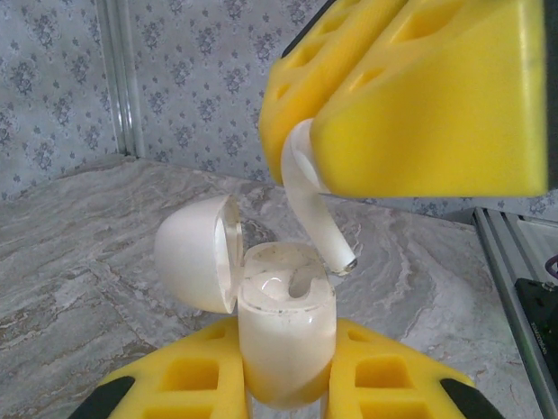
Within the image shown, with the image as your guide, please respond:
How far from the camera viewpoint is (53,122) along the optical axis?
0.617 metres

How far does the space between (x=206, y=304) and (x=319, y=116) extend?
0.041 m

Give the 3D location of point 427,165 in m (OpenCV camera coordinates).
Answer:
(0.025, -0.007, 0.059)

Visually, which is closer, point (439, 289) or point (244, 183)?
point (439, 289)

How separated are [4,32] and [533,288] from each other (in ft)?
2.642

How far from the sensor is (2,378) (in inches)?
11.53

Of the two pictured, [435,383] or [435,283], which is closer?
[435,383]

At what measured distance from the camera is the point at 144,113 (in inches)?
30.28

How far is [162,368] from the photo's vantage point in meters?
0.065

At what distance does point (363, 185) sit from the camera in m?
0.063

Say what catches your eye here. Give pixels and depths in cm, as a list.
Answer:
- white earbud [314, 209]: 7.3 cm
- cream charging case [286, 335]: 6.4 cm

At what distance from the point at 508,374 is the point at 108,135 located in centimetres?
78.2

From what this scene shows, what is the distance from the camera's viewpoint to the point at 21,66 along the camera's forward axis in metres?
0.544

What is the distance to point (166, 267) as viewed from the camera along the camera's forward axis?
69 millimetres

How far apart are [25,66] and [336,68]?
0.655 metres

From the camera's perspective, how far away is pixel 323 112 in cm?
6.2

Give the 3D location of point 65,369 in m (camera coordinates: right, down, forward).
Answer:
(-0.185, 0.138, 0.303)
